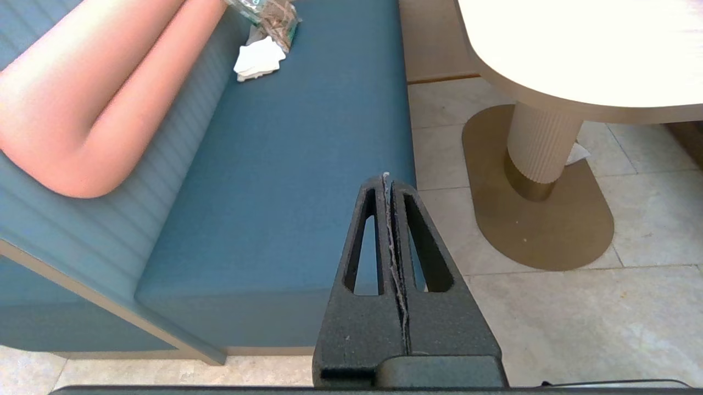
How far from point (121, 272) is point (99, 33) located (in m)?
0.435

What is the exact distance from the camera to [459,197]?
1178mm

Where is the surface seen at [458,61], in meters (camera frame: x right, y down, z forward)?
(0.468, -0.612, 1.537)

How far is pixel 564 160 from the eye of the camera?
1005mm

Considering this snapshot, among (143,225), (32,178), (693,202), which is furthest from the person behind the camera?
(693,202)

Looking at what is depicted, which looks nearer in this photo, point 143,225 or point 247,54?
point 143,225

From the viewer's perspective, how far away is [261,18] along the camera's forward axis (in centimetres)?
105.3

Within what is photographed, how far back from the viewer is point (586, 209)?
1077 millimetres

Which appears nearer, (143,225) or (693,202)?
(143,225)

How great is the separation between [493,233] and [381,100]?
537 mm

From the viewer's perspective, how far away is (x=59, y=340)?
3.038ft

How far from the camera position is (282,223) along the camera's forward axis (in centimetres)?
71.0

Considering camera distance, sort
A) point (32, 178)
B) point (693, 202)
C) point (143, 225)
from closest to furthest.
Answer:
1. point (32, 178)
2. point (143, 225)
3. point (693, 202)

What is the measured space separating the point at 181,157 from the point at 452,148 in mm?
910

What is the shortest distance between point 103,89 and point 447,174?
0.996 meters

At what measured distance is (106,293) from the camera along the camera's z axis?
0.675 meters

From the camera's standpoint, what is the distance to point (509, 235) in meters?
1.070

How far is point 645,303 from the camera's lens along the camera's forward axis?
903 millimetres

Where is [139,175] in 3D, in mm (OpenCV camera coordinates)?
(-438, -57, 746)

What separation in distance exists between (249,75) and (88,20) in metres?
0.481

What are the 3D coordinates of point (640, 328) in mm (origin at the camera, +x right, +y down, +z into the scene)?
(715, 309, 870)

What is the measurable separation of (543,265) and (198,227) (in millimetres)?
906

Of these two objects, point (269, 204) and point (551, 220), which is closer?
point (269, 204)
